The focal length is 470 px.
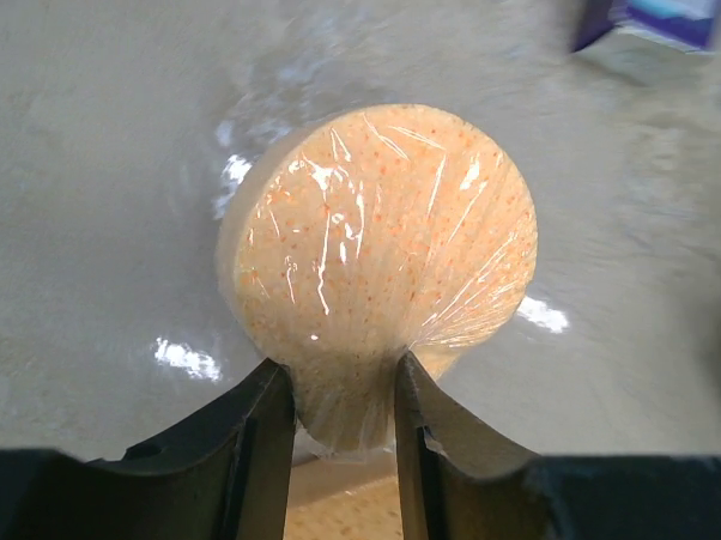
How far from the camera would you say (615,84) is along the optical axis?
0.780 feet

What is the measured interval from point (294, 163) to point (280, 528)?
83 millimetres

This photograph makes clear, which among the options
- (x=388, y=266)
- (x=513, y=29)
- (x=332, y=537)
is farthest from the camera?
(x=513, y=29)

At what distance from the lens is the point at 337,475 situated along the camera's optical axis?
0.201 meters

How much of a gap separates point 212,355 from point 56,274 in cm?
7.5

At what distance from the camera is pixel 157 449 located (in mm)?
71

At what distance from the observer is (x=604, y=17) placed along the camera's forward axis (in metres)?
0.207

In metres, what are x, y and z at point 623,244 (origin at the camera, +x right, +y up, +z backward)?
(0.139, 0.013, -0.242)

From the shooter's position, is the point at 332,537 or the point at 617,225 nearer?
the point at 332,537

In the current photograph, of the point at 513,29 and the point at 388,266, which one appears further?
the point at 513,29

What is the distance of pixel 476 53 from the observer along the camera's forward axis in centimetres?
22.7

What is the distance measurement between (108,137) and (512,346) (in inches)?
8.40

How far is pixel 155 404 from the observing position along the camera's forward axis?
0.699ft

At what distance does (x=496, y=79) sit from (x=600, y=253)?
0.341ft

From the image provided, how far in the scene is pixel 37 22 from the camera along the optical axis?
20.1 centimetres

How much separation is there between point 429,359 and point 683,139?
0.689 ft

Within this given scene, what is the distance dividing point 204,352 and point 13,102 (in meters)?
0.133

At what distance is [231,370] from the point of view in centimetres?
21.7

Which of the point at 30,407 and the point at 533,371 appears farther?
the point at 533,371

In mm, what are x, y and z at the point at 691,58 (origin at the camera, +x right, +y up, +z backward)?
(148, 95, -205)

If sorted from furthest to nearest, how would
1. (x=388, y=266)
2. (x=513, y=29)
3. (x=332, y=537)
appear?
(x=513, y=29), (x=332, y=537), (x=388, y=266)

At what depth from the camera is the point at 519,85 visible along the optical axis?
23.1 centimetres

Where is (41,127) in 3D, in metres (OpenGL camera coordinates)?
(-0.137, 0.061, -0.202)
